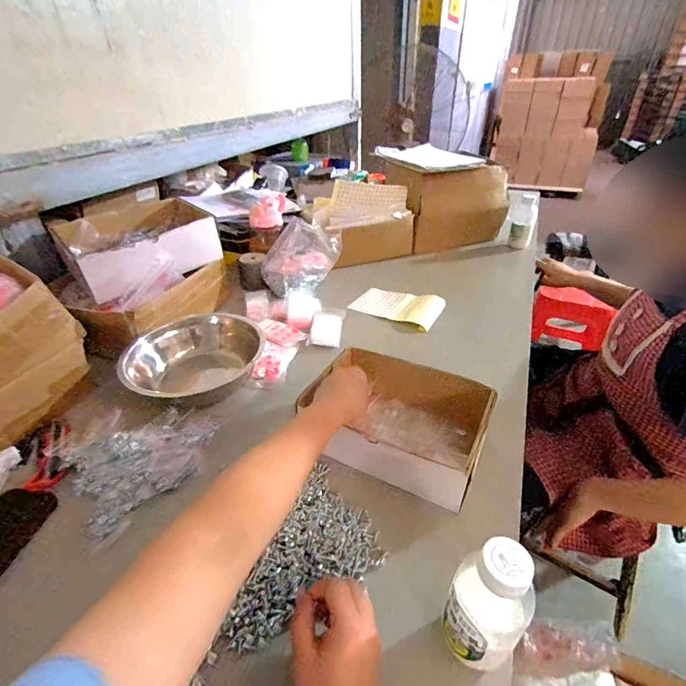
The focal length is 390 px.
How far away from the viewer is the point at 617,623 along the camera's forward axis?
106.7cm

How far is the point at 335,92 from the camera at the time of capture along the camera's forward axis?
2.103 metres

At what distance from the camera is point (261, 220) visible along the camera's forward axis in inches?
43.97

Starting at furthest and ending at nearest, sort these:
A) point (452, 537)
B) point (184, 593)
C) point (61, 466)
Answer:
point (61, 466) → point (452, 537) → point (184, 593)

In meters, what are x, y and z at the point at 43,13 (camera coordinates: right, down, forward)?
(-0.623, -0.684, 0.807)

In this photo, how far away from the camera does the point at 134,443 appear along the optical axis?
57.4 cm

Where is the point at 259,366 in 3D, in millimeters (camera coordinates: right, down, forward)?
(-162, 45, 751)

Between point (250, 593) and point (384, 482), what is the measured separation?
225 millimetres

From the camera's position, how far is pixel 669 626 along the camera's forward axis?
4.292 feet

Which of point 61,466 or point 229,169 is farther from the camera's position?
point 229,169

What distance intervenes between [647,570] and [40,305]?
1.966 metres

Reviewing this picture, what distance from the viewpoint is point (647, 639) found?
1.356 m

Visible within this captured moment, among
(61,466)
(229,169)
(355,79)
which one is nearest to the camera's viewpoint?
(61,466)

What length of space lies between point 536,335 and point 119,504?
182.2cm

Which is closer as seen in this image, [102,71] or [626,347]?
[626,347]

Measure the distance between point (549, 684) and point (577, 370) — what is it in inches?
25.05

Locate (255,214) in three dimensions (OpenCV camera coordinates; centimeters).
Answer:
(-25.1, -36.6, 111.0)

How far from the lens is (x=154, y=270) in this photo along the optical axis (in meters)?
0.792

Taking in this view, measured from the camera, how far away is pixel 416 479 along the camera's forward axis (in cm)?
54.2

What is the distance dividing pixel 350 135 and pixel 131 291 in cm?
208.9

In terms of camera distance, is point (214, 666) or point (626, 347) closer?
point (214, 666)

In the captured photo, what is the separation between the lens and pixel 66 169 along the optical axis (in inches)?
35.19

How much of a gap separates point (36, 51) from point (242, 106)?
79.9cm
